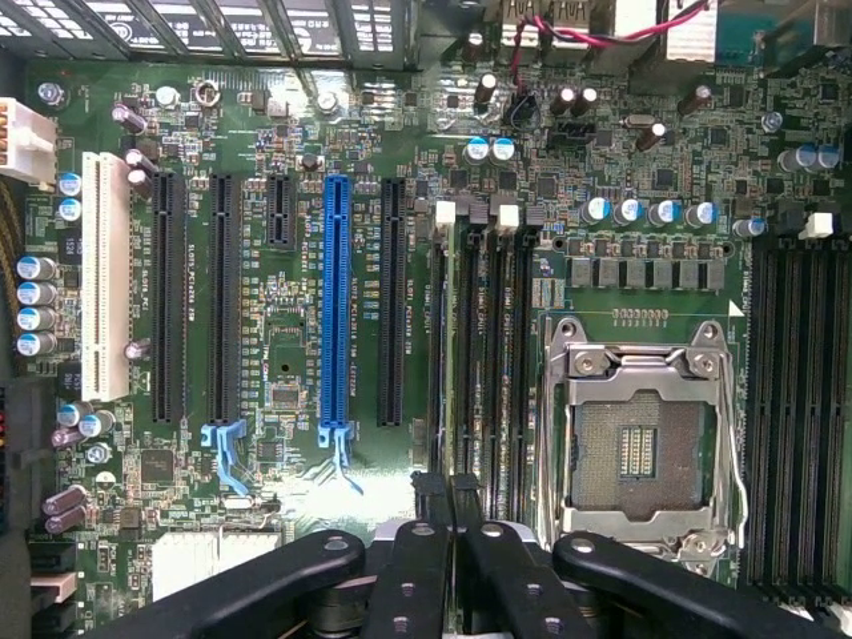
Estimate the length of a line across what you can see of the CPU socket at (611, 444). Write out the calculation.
True span ≈ 7.8 cm
Opposite edges: (537, 442), (736, 448)
Apparent span = sqrt((736 - 537)^2 + (448 - 442)^2) = 199 px
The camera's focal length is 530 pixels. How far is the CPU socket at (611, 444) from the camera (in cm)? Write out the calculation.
Distance = focal length * true span / apparent span = 530 * 7.8 / 199 = 20.8 cm
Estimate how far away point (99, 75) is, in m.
0.19
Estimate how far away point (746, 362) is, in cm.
20.6
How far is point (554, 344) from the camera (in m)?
0.20
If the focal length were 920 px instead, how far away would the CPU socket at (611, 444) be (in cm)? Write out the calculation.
Distance = focal length * true span / apparent span = 920 * 7.8 / 199 = 36.1 cm
